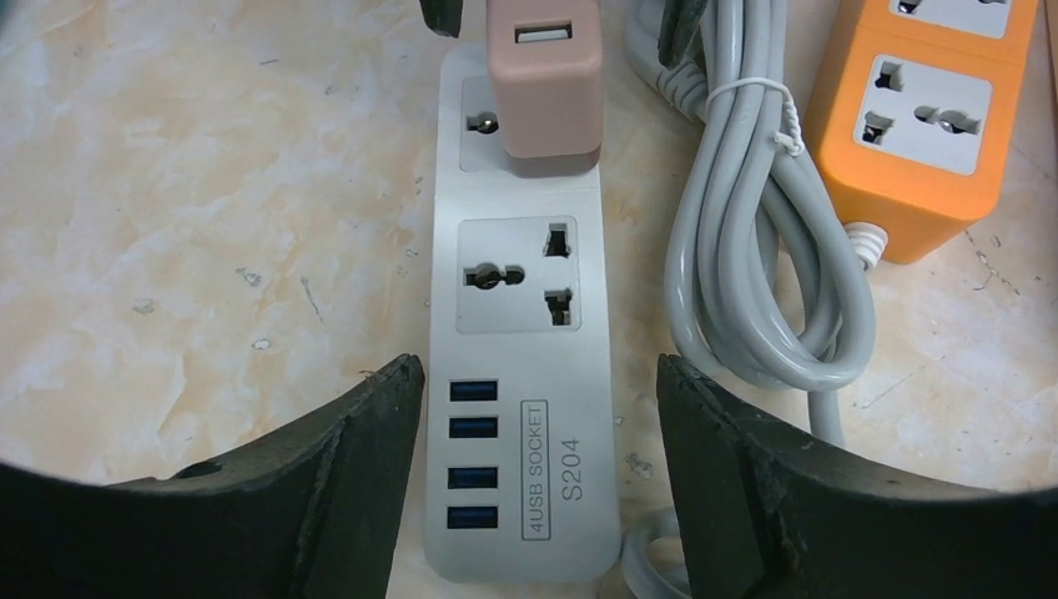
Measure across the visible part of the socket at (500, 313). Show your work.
True size ~ 4.8 cm
Edges: (431, 313), (606, 313)
Size in pixels = 606 - 431 = 175 px
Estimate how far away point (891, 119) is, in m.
0.156
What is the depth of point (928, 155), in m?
0.152
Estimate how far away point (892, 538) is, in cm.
5.2
